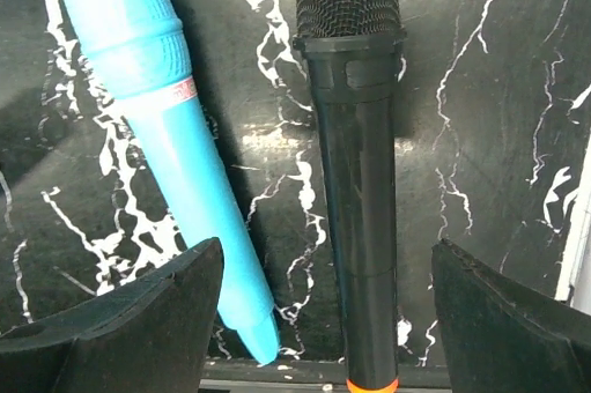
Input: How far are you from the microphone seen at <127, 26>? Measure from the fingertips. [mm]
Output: I'd put it at 128 mm.
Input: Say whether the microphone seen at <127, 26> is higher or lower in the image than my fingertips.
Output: The microphone seen at <127, 26> is higher in the image.
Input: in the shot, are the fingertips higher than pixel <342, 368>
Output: Yes.
